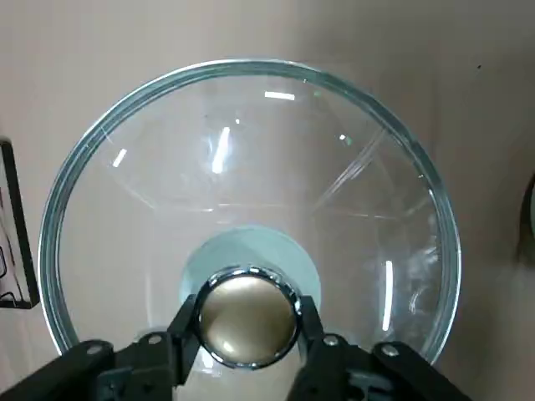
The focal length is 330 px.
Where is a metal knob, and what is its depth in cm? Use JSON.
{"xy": [249, 311], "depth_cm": 13.6}
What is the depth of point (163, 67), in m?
0.35
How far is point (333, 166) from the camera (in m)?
0.39
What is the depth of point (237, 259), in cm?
15.7
